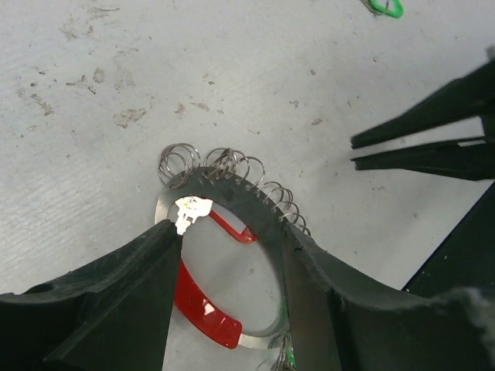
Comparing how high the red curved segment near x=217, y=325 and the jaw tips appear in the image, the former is lower.
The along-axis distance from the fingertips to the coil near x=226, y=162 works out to 8.2 cm.
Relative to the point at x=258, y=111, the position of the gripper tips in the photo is lower.
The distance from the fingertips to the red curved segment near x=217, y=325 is 8.9 cm.
